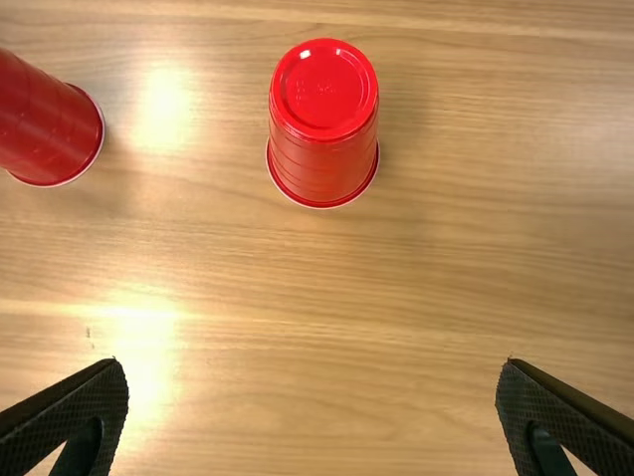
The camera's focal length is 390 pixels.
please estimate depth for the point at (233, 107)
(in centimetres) around 33.9 centimetres
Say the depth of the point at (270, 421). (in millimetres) around 310 millimetres
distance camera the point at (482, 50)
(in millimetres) around 345 millimetres
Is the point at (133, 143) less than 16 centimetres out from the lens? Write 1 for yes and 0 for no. 0
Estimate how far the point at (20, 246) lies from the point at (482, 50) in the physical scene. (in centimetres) around 44.0 centimetres
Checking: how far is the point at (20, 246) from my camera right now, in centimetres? around 32.5 centimetres
